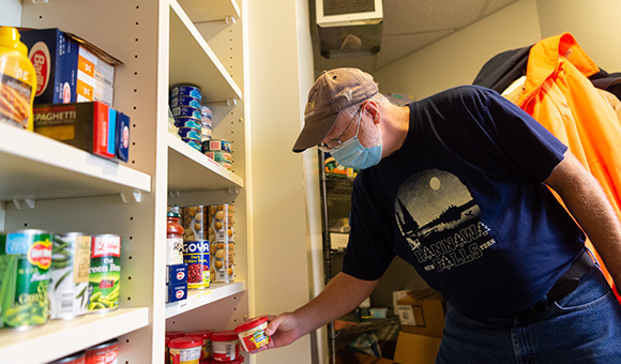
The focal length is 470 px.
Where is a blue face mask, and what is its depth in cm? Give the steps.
Location: (357, 154)
Opposite edges: (331, 153), (380, 153)
Span in the image = 380 - 331 = 49 px
Physical span ≈ 11.8 cm
Depth = focal length · physical span / span in the image = 470 · 11.8 / 49 = 113.2 cm
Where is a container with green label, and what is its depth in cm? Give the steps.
Location: (105, 273)
Opposite edges: (103, 312), (107, 234)
Span in the image = √((107 - 103)² + (312 - 234)²) = 78 px
Physical span ≈ 11.9 cm
Depth = focal length · physical span / span in the image = 470 · 11.9 / 78 = 71.7 cm
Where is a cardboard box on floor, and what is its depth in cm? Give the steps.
Location: (422, 313)
Opposite edges: (395, 308), (443, 316)
Span in the image = √((443 - 395)² + (316 - 308)²) = 49 px
Physical span ≈ 20.9 cm
Depth = focal length · physical span / span in the image = 470 · 20.9 / 49 = 200.5 cm
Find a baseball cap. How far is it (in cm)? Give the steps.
Location: (332, 103)
Opposite edges: (293, 151), (360, 71)
Span in the image = √((360 - 293)² + (151 - 71)²) = 104 px
Physical span ≈ 24.6 cm
Depth = focal length · physical span / span in the image = 470 · 24.6 / 104 = 111.2 cm
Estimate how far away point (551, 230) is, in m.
1.051
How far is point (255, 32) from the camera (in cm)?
149.8
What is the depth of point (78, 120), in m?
0.661
